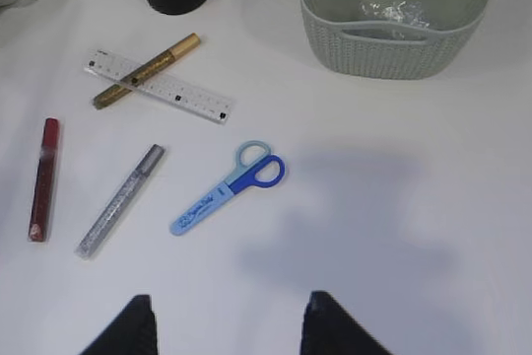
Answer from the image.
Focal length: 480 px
**Question:** How far is the blue scissors in front of your fingers, counting only the direction they point? Answer in a sentence.
**Answer:** The blue scissors lie ahead of the gripper tips, along the gripper axis, by 0.32 meters.

**Question:** How far is the basket near x=342, y=43 in front of your fingers, counting only the direction they point? Answer in a sentence.
**Answer:** The basket near x=342, y=43 lies ahead of the gripper tips, along the gripper axis, by 0.33 meters.

**Question:** Determine whether the blue scissors is positioned to the right of the gripper in the frame.
**Answer:** yes

**Question:** Does the basket near x=342, y=43 sit on the left-hand side of the gripper in this picture?
**Answer:** no

